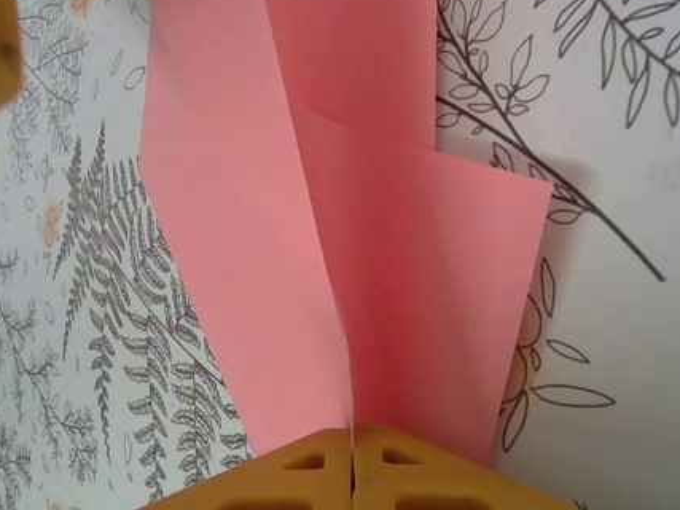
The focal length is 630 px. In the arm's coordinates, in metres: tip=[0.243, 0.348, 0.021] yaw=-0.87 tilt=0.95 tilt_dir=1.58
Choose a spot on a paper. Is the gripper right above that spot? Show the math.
Paper: pixel (333, 243)
Going straight down, the gripper lands at: (390, 449)
Error right in the picture: about -0.006 m
Error up in the picture: about 0.033 m
Picture right, in the arm's axes = (cos(yaw), sin(yaw)) = (cos(-0.87), sin(-0.87)) = (0.645, -0.764)
Picture up, in the arm's axes = (-sin(yaw), cos(yaw)) = (0.764, 0.645)
Move = error right * picture right + error up * picture up = -0.006 * (0.645, -0.764) + 0.033 * (0.764, 0.645) = (0.021, 0.026) m
Target = tip + move = (0.243, 0.348) + (0.021, 0.026) = (0.264, 0.374) m
Length of the move = sqrt(0.021^2 + 0.026^2) = 0.033 m
Lined up (within 0.02 m)? 0.033 >= 0.02, so no
